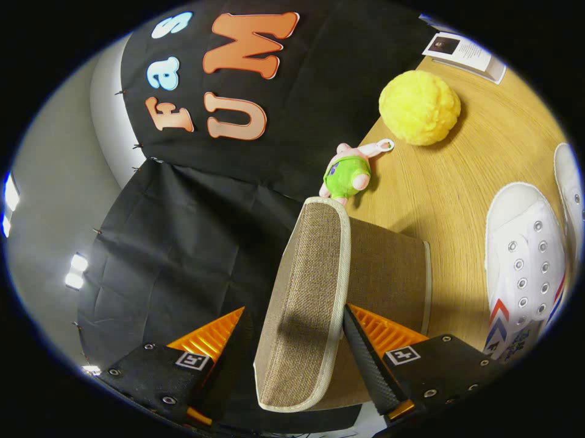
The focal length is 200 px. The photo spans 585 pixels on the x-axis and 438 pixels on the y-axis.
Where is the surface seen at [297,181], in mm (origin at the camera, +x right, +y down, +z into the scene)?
(29, -243, 1109)

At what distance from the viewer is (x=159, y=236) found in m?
0.944

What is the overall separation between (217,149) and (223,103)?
1.225ft

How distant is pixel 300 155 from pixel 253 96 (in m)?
0.398

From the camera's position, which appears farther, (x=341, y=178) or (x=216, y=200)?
(x=216, y=200)

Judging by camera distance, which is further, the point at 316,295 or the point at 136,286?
the point at 136,286

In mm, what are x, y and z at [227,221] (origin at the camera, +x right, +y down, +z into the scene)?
(-356, 11, 1056)

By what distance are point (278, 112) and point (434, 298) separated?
2.774ft

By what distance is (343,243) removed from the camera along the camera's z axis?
0.477 ft

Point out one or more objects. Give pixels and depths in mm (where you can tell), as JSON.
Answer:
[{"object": "printed card", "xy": [463, 53]}, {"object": "counter", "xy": [448, 188], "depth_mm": 221}]

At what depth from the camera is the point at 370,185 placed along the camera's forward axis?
1.600 feet

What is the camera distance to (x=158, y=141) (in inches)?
42.79

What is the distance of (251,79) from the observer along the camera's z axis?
571 mm

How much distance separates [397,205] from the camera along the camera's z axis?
1.143ft

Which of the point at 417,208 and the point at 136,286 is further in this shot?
the point at 136,286

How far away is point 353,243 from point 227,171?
3.834 feet

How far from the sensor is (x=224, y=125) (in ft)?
2.766

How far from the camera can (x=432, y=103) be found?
0.172 meters
